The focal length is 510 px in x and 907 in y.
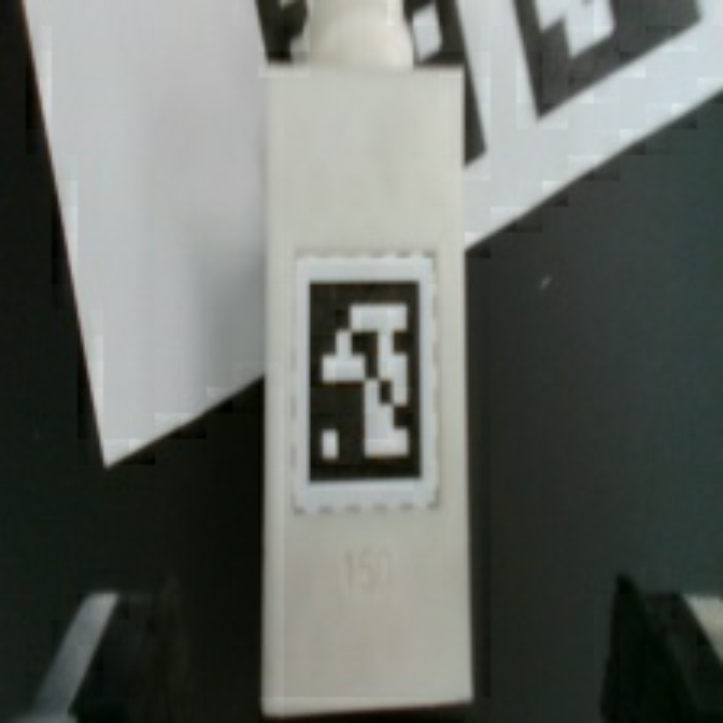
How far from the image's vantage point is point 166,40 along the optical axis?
0.126m

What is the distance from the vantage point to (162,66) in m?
0.125

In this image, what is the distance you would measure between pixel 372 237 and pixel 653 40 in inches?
3.59

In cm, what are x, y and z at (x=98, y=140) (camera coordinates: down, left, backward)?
(-2.9, 6.5, -12.3)

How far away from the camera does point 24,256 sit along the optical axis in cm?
12.1

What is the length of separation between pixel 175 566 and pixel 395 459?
60mm

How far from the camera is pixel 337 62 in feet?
0.333

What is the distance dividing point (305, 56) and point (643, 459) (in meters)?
0.101

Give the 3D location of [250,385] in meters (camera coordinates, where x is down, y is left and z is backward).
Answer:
(0.004, 0.028, -0.122)

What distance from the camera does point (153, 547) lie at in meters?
0.119

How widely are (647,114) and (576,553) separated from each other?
0.217ft

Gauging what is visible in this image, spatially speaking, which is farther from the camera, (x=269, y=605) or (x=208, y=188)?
(x=208, y=188)

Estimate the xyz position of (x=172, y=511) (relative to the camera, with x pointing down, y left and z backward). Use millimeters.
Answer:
(20, 45, -119)

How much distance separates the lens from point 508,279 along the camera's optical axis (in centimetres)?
12.8

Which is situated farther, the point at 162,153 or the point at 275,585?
the point at 162,153

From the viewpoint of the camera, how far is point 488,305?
127 mm

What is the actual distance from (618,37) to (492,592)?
3.41 inches

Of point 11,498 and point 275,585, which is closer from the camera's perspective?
point 275,585

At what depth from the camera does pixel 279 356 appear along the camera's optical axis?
90 millimetres

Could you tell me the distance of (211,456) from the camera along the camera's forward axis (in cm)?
12.1

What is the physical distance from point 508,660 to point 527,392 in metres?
0.037
